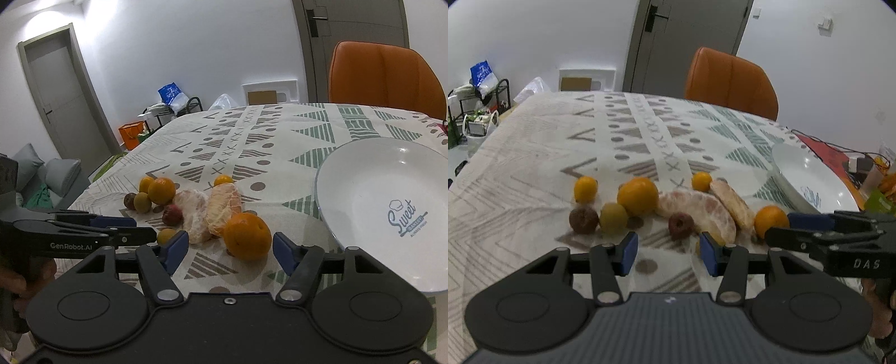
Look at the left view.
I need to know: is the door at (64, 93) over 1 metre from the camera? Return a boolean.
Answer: True
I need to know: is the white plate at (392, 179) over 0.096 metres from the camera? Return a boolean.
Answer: True
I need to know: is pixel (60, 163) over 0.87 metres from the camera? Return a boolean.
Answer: True
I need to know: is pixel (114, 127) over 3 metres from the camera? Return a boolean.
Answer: False
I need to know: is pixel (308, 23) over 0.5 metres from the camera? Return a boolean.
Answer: True
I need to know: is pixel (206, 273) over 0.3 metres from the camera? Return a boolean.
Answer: False
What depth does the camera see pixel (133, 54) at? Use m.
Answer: 1.72
